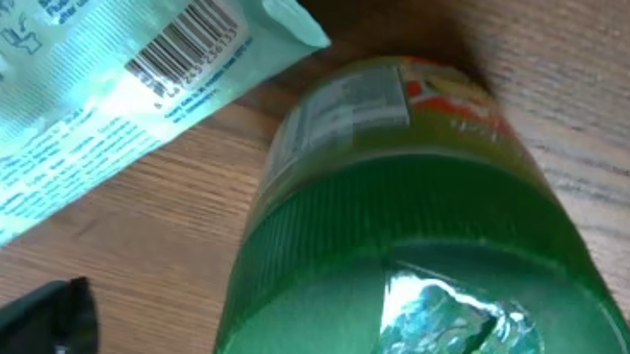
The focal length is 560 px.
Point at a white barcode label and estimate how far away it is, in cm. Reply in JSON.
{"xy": [199, 40], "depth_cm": 12.0}
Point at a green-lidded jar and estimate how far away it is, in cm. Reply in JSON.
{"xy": [423, 312], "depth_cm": 7.5}
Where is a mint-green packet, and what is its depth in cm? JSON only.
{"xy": [91, 14], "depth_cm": 11.1}
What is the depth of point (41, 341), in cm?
8.4
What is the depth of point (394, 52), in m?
0.148
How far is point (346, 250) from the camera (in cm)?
7.4
